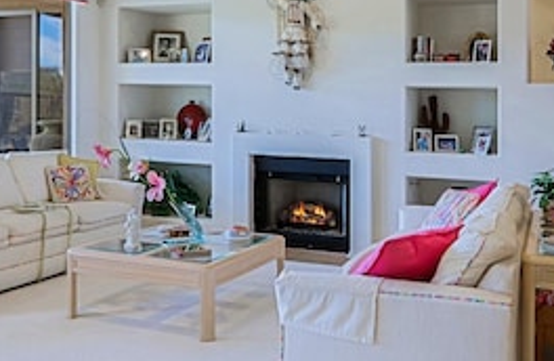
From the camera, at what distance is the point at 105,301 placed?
4514 mm

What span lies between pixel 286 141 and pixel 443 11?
202 cm

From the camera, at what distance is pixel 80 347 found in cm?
371

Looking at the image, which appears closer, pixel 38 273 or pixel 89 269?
pixel 89 269

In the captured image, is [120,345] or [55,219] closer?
[120,345]

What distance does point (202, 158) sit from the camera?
645cm

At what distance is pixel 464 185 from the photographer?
566 centimetres

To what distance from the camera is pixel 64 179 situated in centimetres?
570

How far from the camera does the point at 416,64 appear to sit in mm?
5382

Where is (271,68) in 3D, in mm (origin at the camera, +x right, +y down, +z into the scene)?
(-31, -1099, 5921)

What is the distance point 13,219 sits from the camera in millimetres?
4972

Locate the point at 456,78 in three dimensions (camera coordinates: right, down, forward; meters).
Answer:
(1.60, -0.91, 5.28)

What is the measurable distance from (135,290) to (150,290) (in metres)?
0.10

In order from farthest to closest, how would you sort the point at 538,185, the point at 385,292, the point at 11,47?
the point at 11,47
the point at 538,185
the point at 385,292

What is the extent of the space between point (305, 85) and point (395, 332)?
11.9ft

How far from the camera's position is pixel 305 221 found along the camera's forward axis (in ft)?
19.8

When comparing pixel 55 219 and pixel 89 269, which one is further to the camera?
pixel 55 219

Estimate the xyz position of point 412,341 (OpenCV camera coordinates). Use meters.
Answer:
(0.55, 0.62, 2.51)

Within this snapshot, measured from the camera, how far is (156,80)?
665 centimetres

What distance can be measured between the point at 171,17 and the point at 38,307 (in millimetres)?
3794

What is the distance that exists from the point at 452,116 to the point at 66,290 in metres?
3.62

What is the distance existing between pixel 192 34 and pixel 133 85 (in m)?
0.85

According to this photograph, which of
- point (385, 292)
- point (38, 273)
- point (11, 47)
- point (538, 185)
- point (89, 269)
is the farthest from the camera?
point (11, 47)
